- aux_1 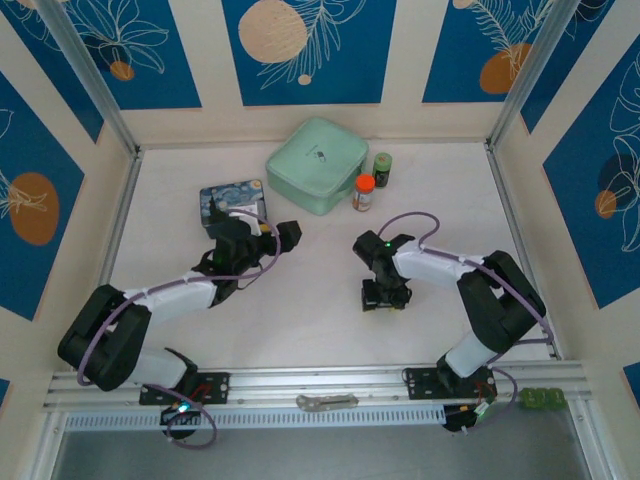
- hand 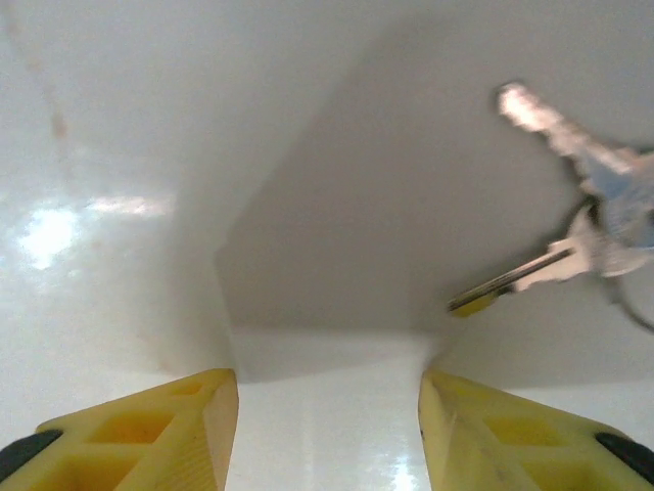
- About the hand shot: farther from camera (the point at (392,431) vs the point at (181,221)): The point at (392,431)
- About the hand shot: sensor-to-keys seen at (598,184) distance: 0.07 m
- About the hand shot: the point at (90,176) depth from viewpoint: 0.07 m
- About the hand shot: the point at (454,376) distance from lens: 0.09 m
